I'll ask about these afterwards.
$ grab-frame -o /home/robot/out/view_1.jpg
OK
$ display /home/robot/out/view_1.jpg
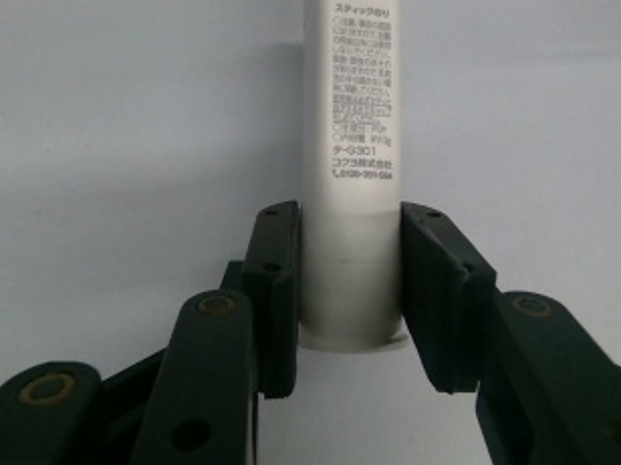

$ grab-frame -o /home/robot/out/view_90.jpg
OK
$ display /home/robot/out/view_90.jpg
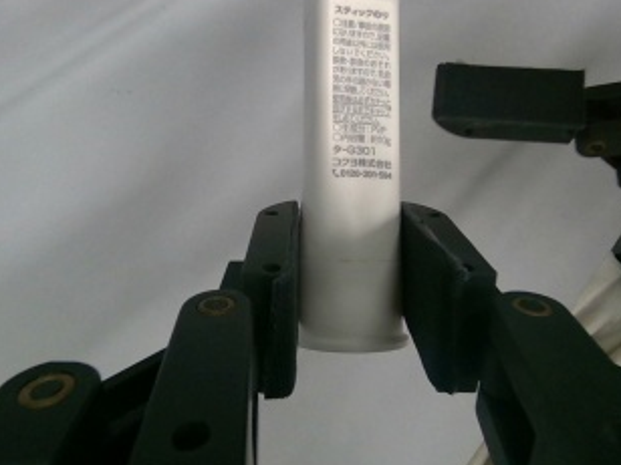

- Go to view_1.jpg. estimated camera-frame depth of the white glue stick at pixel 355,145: 10 centimeters
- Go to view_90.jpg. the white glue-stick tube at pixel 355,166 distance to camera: 10 centimeters
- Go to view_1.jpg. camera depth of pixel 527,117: 15 centimeters
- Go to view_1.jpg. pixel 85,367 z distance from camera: 6 centimeters
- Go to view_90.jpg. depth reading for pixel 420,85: 21 centimeters
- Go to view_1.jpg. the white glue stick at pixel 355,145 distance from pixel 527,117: 9 centimeters
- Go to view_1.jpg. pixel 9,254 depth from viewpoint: 11 centimeters
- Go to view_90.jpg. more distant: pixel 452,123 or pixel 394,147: Pixel 452,123
